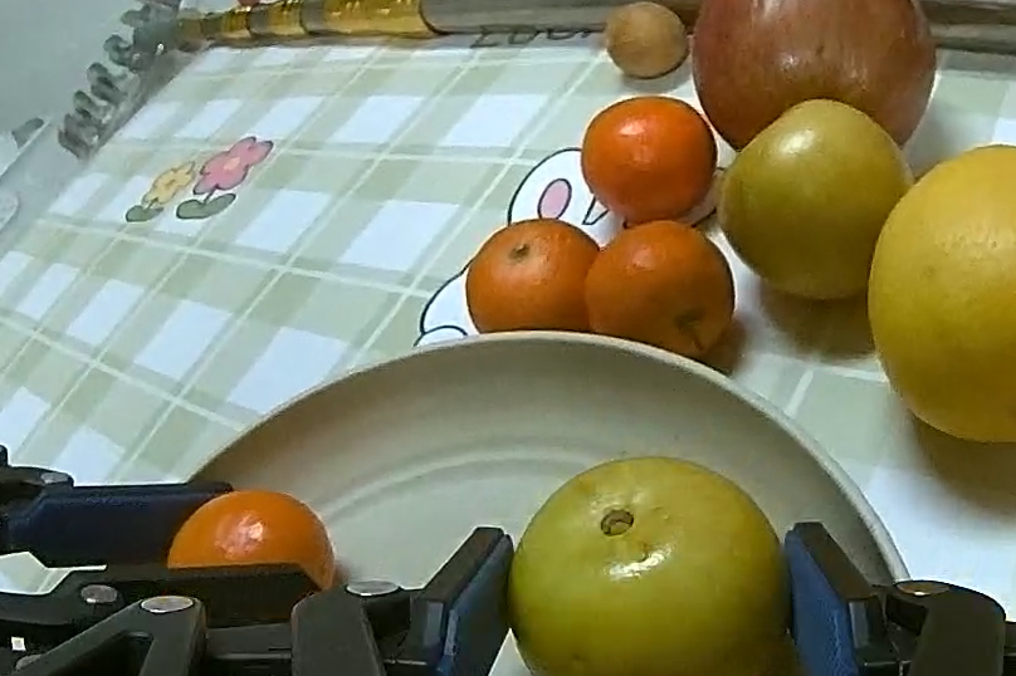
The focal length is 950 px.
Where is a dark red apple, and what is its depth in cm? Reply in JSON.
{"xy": [800, 23], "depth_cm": 22.6}
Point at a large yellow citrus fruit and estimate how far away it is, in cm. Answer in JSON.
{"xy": [1002, 294], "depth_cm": 15.8}
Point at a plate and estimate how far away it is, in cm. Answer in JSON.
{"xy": [436, 442], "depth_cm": 21.6}
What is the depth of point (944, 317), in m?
0.16
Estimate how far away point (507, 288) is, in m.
0.23
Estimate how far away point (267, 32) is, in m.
0.47
